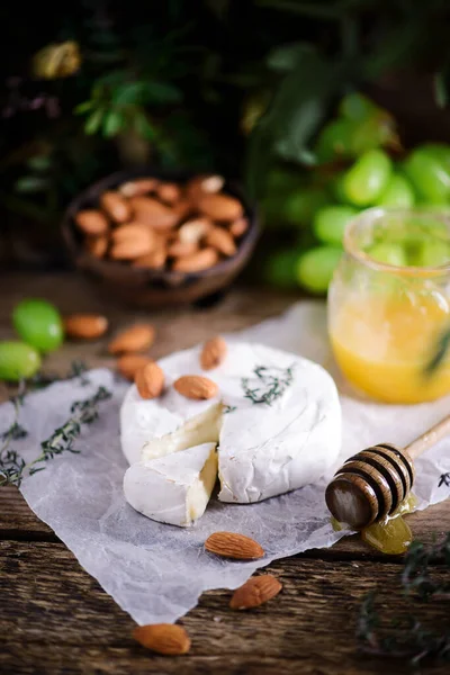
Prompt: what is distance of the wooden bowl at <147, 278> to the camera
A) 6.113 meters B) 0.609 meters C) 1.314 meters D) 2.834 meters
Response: B

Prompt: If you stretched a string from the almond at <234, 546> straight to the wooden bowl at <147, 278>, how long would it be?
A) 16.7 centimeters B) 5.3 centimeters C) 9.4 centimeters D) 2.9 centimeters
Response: A

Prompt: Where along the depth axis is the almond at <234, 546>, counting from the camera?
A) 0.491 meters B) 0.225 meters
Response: A

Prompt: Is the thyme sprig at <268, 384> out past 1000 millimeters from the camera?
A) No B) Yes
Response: A

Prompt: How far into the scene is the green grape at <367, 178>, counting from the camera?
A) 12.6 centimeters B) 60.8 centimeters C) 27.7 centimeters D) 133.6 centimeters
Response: B

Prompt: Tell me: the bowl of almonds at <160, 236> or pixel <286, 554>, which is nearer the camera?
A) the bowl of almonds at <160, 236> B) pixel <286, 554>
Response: B

